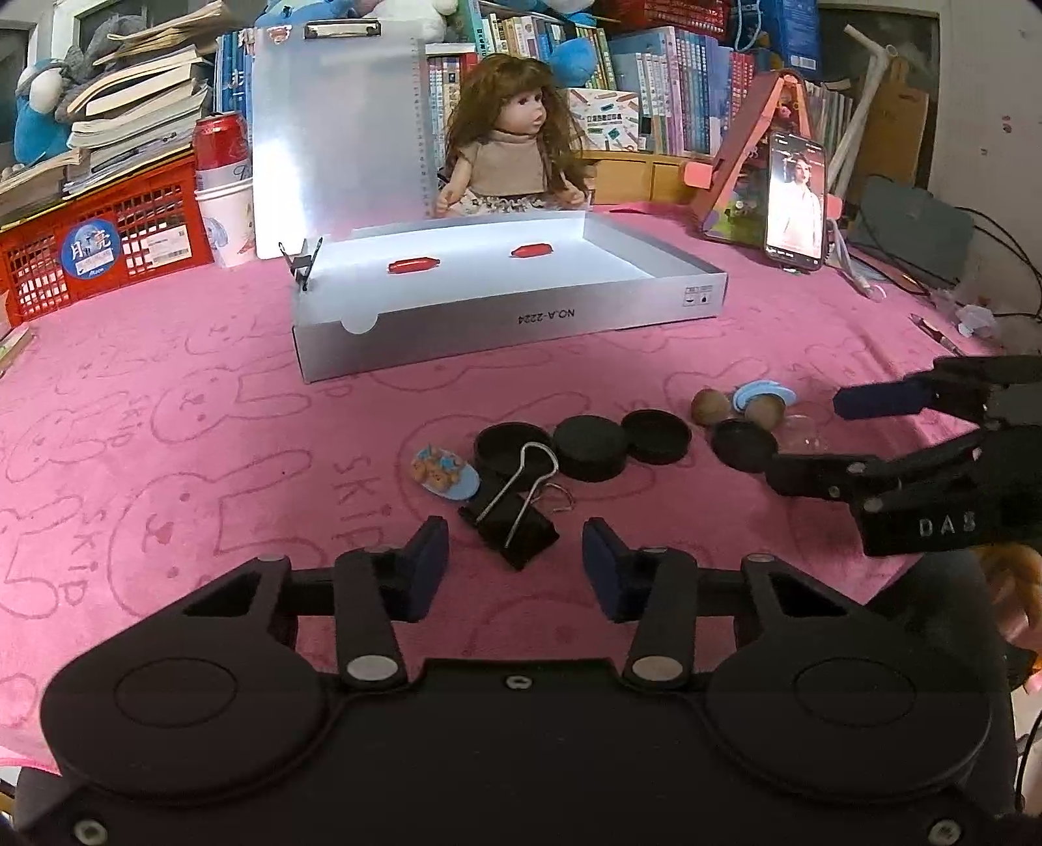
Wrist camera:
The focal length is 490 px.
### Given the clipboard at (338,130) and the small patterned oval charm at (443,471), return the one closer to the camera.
the small patterned oval charm

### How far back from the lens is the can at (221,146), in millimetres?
395 millimetres

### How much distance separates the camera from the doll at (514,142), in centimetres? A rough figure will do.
53 centimetres

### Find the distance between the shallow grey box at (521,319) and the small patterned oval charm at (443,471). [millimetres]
131 millimetres

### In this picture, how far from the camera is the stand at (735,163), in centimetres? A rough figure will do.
50 centimetres

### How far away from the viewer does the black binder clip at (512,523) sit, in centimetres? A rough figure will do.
17 centimetres

